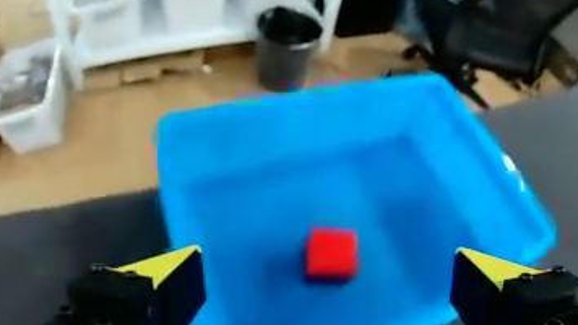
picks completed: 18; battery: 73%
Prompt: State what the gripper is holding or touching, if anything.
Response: The gripper isn't holding anything.

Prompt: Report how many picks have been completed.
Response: 18 picks have been completed.

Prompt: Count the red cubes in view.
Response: There is one red cube.

Prompt: Would the red cube near column 330, row 252 go between two walls 5 cm apart? (Y/N)
Response: Y

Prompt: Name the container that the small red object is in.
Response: a blue bin

